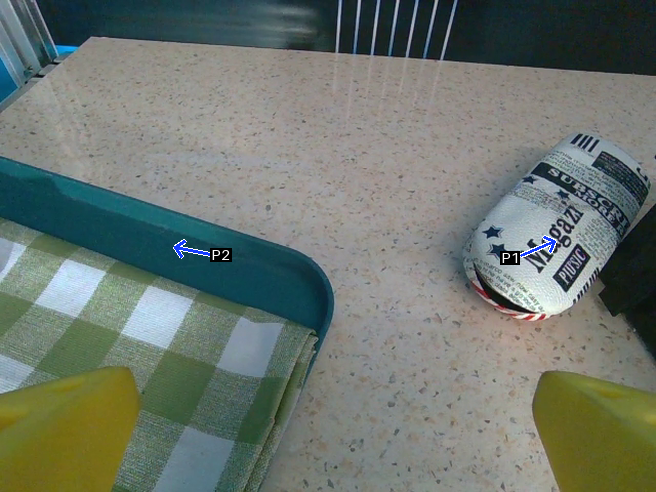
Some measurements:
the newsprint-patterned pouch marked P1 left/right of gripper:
Right.
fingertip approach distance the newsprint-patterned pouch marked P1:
11 cm.
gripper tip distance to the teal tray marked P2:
15 cm.
